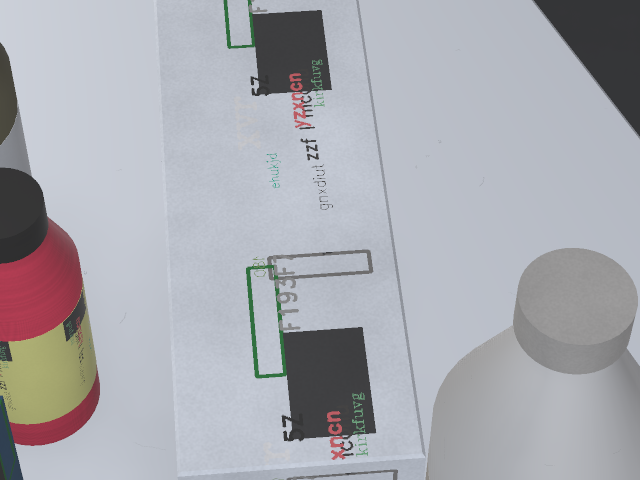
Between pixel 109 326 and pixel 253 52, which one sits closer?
pixel 253 52

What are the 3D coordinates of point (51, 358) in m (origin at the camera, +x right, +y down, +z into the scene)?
(-0.093, 0.041, 0.624)

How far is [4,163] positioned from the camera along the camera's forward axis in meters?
0.622

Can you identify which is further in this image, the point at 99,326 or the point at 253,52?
the point at 99,326

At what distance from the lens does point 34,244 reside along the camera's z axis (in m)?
0.590

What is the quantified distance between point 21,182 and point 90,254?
4.99 inches

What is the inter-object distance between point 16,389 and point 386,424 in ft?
0.787

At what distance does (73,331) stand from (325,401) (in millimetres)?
213

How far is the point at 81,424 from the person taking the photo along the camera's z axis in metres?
0.667

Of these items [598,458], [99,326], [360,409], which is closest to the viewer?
[360,409]

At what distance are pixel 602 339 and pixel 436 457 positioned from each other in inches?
2.94

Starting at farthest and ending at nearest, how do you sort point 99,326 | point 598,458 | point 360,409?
point 99,326 → point 598,458 → point 360,409

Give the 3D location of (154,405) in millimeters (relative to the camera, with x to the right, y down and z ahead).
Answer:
(-62, 62, 674)

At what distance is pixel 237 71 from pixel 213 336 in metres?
0.088

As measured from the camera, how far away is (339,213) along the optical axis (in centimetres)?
46.6

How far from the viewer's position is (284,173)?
474mm

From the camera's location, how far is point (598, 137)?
756 millimetres

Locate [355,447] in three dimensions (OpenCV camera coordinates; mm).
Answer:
(8, 48, 423)

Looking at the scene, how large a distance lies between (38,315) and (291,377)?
0.189 metres

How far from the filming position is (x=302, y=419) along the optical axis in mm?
428

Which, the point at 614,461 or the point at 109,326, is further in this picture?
the point at 109,326

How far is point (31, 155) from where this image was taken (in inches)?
29.47

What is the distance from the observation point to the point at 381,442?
1.390 ft
